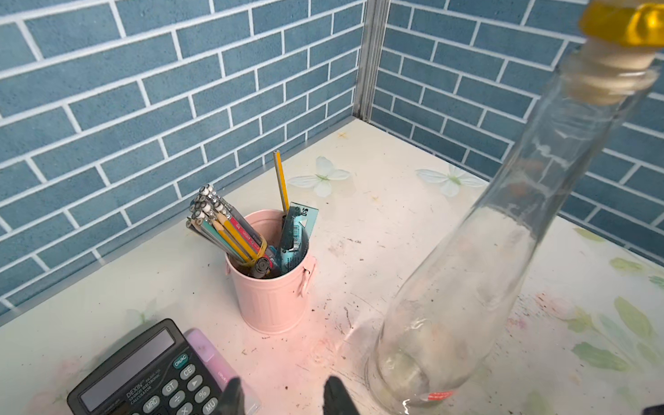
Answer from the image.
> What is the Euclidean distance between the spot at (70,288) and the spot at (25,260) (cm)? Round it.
7 cm.
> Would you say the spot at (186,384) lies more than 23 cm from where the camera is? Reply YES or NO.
YES.
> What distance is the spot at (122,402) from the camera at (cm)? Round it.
27 cm.
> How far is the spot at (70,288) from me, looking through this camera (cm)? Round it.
38 cm.
